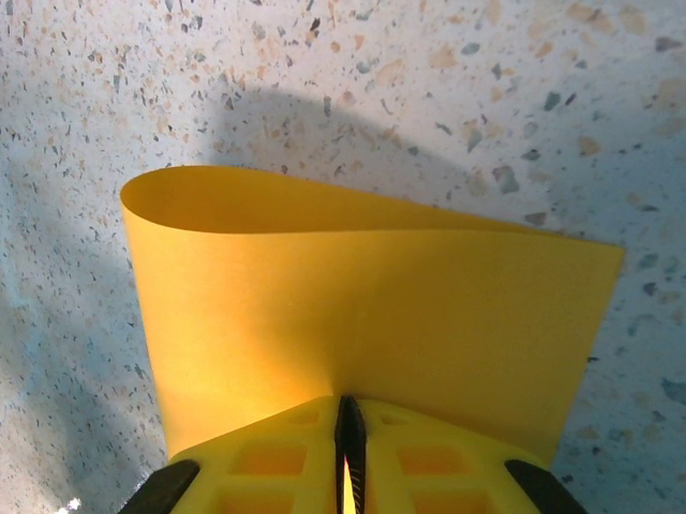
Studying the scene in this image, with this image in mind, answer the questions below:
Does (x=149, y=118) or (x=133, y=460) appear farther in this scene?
(x=133, y=460)

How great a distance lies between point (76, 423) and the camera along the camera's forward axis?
168 mm

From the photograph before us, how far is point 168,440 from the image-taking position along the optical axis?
126 millimetres

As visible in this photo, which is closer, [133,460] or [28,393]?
[133,460]

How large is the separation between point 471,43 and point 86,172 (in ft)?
0.376

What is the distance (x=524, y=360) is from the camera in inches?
2.82

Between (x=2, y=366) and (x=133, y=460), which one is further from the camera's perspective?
(x=2, y=366)

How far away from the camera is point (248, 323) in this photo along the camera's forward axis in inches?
3.81

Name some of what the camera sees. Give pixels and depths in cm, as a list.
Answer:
- table (322, 63): 7.8 cm

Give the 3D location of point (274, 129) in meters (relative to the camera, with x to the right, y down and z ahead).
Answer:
(-0.014, -0.027, 0.087)

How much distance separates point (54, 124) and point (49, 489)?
0.572 ft

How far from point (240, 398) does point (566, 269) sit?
0.079 metres

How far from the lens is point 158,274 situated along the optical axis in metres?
0.105

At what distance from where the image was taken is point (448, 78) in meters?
0.067

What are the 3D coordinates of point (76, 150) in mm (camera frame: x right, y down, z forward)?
(-81, -33, 125)

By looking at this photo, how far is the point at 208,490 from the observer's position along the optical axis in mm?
56

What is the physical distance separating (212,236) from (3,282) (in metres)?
0.137

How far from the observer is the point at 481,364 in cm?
7.6
